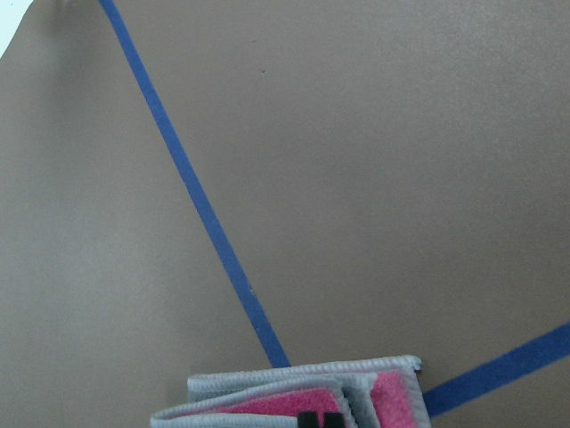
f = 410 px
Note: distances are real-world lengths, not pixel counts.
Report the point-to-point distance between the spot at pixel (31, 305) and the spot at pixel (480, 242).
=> 31.7cm
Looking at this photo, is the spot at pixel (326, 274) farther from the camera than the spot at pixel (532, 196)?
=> yes
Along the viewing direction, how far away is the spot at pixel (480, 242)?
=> 17.1cm
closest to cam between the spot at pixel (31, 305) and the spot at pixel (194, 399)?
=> the spot at pixel (194, 399)
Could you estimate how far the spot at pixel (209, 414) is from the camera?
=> 19.9cm
